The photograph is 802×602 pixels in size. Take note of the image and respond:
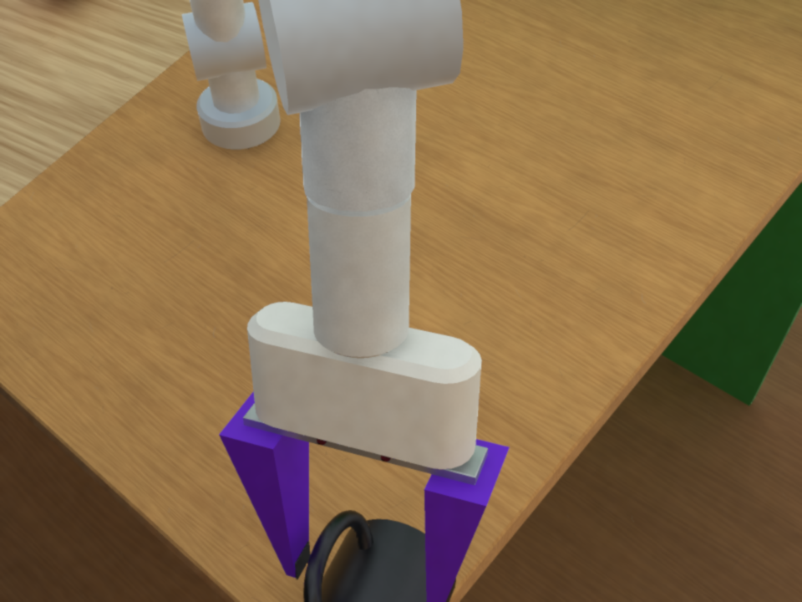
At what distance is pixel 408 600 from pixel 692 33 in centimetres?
74.8

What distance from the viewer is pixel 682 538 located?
1553 mm

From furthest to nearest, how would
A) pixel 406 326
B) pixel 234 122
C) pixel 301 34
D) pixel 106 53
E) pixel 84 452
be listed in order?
pixel 106 53 > pixel 234 122 > pixel 84 452 > pixel 406 326 > pixel 301 34

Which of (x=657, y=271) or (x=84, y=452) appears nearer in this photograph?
(x=84, y=452)

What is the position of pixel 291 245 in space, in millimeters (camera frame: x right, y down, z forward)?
(-99, -50, 827)

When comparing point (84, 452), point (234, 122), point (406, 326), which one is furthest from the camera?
point (234, 122)

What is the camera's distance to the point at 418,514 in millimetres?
658

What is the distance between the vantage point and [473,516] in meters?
0.433

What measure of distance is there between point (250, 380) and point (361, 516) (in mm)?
222

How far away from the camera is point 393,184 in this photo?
1.192 ft

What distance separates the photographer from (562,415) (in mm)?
708

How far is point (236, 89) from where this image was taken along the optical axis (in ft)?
2.854

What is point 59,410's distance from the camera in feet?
2.367

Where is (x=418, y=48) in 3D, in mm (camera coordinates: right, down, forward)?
(6, -90, 327)

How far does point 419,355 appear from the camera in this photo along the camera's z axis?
0.411 meters

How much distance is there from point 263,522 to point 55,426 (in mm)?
288

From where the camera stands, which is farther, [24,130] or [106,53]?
[106,53]

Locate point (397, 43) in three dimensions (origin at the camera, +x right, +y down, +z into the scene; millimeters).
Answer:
(-1, -91, 324)

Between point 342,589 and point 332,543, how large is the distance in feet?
0.105

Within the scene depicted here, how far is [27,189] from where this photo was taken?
2.891 feet

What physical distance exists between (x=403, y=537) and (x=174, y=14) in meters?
0.741

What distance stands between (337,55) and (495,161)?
0.583 m

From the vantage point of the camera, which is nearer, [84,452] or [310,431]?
[310,431]
